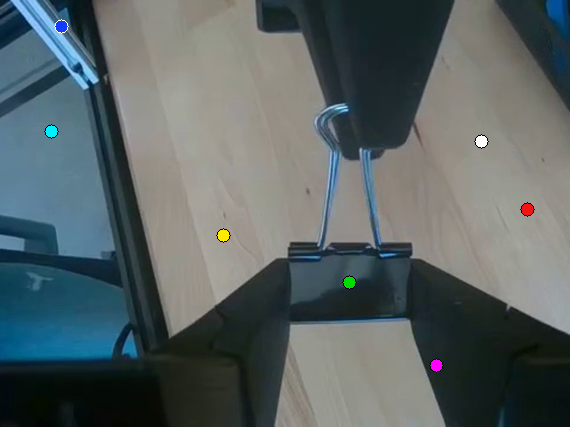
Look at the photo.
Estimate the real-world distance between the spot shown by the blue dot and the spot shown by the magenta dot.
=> The distance of the spot shown by the blue dot from the spot shown by the magenta dot is about 16.6 inches.
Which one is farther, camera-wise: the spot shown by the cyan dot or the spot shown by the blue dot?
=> Given the spot shown by the cyan dot and the spot shown by the blue dot, the farther one from the lens is the spot shown by the cyan dot.
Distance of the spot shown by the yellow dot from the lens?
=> The depth at the spot shown by the yellow dot is 11.9 inches.
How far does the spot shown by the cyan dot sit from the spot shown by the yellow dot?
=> The 3D distance between the spot shown by the yellow dot and the spot shown by the cyan dot comes to 56.6 inches.
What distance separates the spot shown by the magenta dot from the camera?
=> The spot shown by the magenta dot has a depth from the camera of 3.2 inches.
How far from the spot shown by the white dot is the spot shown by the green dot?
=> The straight-line distance between the spot shown by the green dot and the spot shown by the white dot is 7.6 inches.
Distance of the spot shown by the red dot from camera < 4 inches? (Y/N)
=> N
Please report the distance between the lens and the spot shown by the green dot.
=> The distance from the camera to the spot shown by the green dot comes out to 3.8 inches.
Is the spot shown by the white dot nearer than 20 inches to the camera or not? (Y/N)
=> Y
